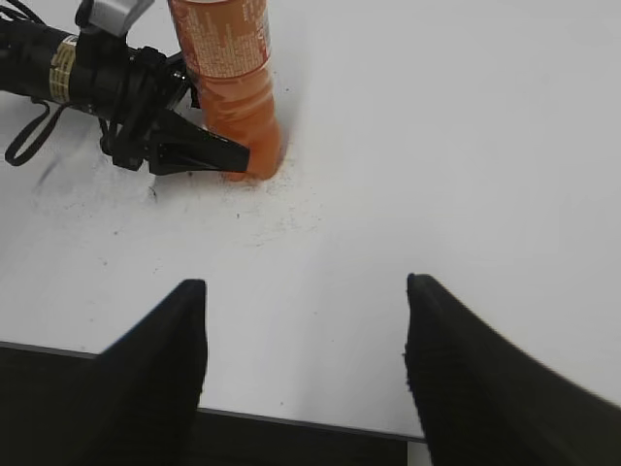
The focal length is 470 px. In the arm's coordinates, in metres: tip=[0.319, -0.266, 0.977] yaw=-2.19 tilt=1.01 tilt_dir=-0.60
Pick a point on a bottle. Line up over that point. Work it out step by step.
Bottle: at (223, 34)
Going straight down, the gripper lands at: (316, 439)
Offset right in the image ≈ -0.046 m
Offset up in the image ≈ 0.191 m
Image right, in the arm's axes = (cos(yaw), sin(yaw)) = (cos(-2.19), sin(-2.19)) = (-0.580, -0.814)
Image up, in the arm's axes = (-sin(yaw), cos(yaw)) = (0.814, -0.580)
Move = offset right × image right + offset up × image up = -0.046 × (-0.580, -0.814) + 0.191 × (0.814, -0.580) = (0.182, -0.073) m
New position = tip + move = (0.319, -0.266) + (0.182, -0.073) = (0.501, -0.339) m
Distance to move = √(0.182² + (-0.073)²) = 0.196 m
Lined up already (within 0.02 m)? 0.196 ≥ 0.02, so no
